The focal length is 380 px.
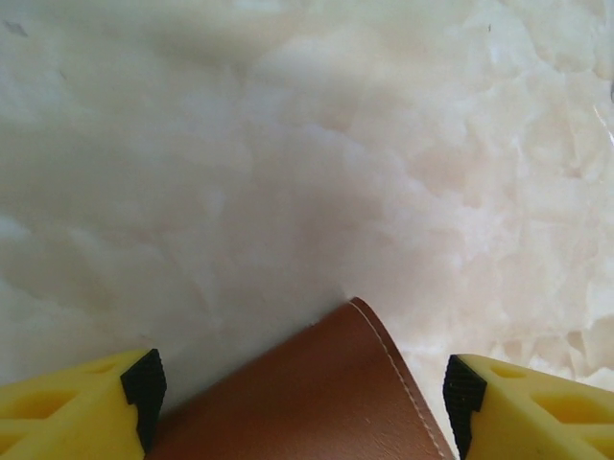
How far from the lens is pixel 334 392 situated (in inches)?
4.11

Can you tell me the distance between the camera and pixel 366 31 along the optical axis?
4.54 inches

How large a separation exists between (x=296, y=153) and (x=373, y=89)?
3.3cm

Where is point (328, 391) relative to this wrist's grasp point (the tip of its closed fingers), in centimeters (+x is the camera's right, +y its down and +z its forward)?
(0.7, 1.0, 1.0)

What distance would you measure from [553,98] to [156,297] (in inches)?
6.33

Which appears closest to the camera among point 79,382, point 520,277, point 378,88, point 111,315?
point 79,382

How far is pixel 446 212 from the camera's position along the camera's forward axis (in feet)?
0.425

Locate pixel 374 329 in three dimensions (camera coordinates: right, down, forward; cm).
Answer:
(2.2, 2.9, 11.3)

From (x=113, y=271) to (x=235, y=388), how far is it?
44 millimetres

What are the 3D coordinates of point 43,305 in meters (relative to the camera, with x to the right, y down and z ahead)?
(-0.060, 0.017, 0.087)

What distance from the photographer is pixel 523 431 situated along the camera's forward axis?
62 millimetres

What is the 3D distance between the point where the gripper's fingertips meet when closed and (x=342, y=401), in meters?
0.020

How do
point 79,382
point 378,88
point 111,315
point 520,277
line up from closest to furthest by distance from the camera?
1. point 79,382
2. point 111,315
3. point 378,88
4. point 520,277

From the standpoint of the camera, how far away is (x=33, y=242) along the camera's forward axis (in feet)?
0.283

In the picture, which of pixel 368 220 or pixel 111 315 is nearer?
pixel 111 315

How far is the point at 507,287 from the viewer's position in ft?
0.465

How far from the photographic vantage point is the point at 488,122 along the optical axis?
135 millimetres

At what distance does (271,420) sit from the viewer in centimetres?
9.9

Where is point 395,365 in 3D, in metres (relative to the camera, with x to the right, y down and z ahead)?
(0.028, 0.039, 0.111)

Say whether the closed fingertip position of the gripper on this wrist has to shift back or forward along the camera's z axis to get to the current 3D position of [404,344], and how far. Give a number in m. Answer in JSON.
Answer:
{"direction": "forward", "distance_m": 0.032}

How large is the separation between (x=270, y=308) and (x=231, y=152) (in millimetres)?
45

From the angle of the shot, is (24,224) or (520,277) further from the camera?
(520,277)

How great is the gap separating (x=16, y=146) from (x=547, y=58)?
0.177m

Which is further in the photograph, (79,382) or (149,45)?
(149,45)

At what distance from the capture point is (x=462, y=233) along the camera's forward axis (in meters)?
0.133

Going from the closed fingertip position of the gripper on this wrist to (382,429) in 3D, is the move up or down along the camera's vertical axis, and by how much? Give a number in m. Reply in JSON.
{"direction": "down", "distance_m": 0.021}

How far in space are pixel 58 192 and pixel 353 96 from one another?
8.4 cm
